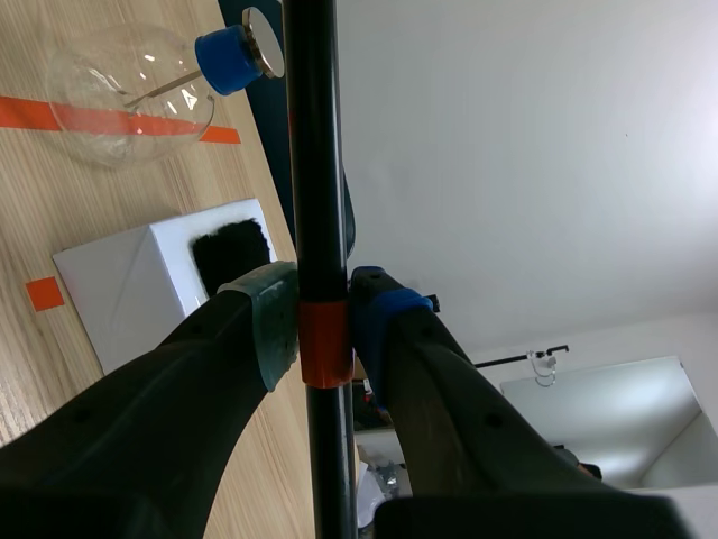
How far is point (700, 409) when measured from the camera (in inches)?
84.26

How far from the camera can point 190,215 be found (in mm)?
297

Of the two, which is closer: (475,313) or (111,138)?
(111,138)

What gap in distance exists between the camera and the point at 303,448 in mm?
537

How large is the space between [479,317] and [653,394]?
1.063 meters

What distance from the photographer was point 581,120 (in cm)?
136.1

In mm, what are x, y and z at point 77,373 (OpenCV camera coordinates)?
(-183, 67, 276)

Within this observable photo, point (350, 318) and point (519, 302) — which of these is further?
point (519, 302)

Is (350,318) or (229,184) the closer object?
(350,318)

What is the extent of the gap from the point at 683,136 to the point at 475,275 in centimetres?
90.6

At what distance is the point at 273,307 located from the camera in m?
0.107

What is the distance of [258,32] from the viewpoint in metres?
0.290

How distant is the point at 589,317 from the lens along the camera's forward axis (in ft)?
7.277

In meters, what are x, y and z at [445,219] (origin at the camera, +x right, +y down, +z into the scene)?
(0.305, -0.182, 1.684)

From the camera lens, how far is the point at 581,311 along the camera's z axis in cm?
218.1

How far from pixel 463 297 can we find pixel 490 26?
1.229m

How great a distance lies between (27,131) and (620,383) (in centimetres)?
261.4

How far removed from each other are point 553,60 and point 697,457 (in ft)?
7.125

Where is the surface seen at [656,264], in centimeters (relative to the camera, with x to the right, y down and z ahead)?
(127.6, -1.2, 190.6)

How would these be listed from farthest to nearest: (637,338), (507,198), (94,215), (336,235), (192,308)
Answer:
(637,338) → (507,198) → (94,215) → (192,308) → (336,235)

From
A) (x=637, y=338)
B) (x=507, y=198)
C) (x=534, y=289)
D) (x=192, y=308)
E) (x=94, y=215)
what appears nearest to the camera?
(x=192, y=308)

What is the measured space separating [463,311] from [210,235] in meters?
1.995

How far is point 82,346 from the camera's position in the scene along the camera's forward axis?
28.3 centimetres
